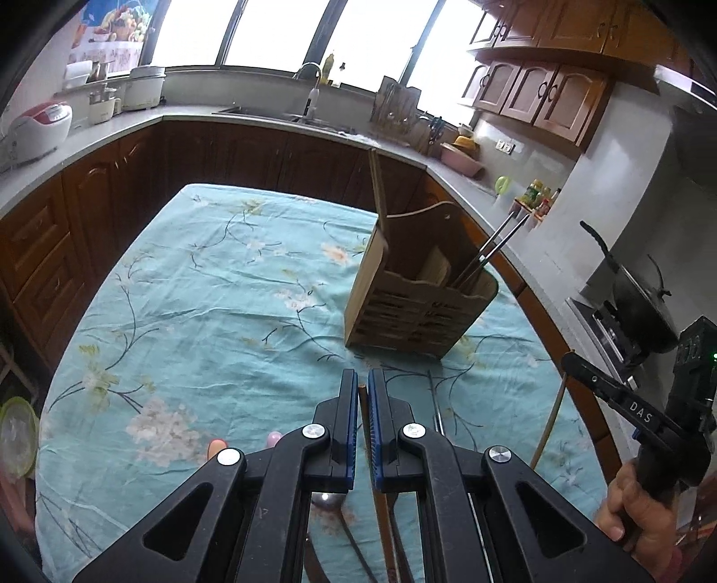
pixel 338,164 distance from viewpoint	1.31 m
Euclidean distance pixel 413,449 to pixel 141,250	0.44 m
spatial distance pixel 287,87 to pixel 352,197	0.91 m
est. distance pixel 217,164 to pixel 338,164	0.63 m
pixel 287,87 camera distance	1.37 m
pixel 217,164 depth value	1.20 m
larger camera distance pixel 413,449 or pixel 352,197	pixel 352,197
